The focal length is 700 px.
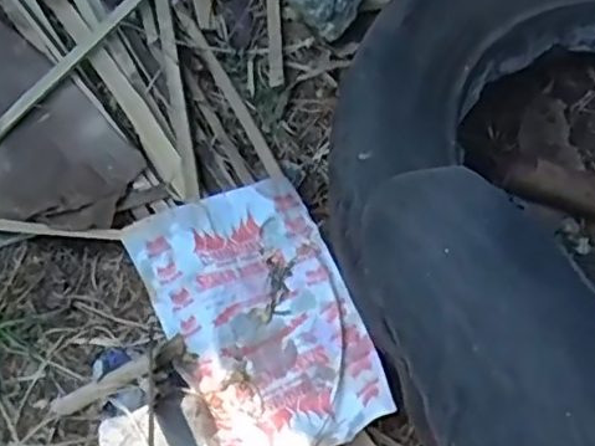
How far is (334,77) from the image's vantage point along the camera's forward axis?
86.8cm

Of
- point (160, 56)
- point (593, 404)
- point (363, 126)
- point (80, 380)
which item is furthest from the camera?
point (160, 56)

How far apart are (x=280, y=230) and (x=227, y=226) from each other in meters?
0.060

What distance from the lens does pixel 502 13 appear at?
28.71 inches

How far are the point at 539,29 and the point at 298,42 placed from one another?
29.5 cm

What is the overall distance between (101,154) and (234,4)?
27.1 cm

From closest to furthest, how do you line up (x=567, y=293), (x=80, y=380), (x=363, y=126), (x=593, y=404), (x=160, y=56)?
(x=593, y=404) → (x=567, y=293) → (x=363, y=126) → (x=80, y=380) → (x=160, y=56)

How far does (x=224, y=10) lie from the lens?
92.4cm

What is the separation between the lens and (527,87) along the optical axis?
0.877 metres

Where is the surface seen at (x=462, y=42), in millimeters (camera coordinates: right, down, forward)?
(169, -185, 716)

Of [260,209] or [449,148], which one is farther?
[260,209]

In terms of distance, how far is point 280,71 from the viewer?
2.913 feet

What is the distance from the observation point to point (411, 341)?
0.465 metres

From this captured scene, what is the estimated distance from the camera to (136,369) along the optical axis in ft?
2.427

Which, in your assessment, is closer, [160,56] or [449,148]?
[449,148]

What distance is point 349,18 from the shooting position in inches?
35.25

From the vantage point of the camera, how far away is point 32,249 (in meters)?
0.821

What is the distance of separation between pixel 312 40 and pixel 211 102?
15.3 cm

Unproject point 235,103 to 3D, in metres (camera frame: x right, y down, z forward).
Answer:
(-0.079, -0.152, 0.885)

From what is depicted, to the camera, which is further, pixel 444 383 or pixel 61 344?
pixel 61 344

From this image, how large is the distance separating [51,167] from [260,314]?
1.045 ft

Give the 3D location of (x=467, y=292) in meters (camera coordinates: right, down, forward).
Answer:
(0.106, 0.043, 0.441)

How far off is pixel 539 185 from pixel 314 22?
1.116ft
